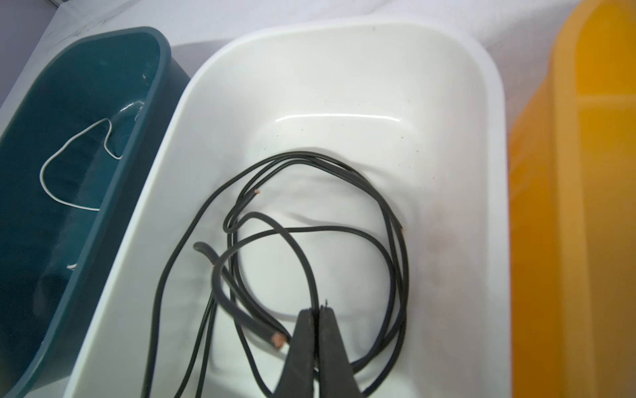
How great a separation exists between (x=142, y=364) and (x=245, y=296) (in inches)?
2.36

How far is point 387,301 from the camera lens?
5.10 inches

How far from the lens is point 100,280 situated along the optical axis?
127 millimetres

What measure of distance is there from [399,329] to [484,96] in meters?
0.113

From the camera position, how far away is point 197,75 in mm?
138

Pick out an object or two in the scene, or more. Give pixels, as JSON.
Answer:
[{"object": "loose black cables", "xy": [310, 227]}]

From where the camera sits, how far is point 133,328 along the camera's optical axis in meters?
0.117

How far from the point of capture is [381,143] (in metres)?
0.156

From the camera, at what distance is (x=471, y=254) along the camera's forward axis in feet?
0.269

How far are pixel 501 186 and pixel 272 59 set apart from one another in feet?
0.450

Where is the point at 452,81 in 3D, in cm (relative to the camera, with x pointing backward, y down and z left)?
(-10.6, -4.9, -6.6)

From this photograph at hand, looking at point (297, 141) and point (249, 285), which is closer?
point (249, 285)

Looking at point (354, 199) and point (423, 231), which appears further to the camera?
point (354, 199)

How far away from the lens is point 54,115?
21.1cm

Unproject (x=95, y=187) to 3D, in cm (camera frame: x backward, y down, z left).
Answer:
(-22.9, -0.5, 22.5)

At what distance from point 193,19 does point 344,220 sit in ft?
1.010

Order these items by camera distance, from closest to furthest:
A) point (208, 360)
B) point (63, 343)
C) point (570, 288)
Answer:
point (570, 288) → point (63, 343) → point (208, 360)

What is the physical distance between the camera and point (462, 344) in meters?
0.080
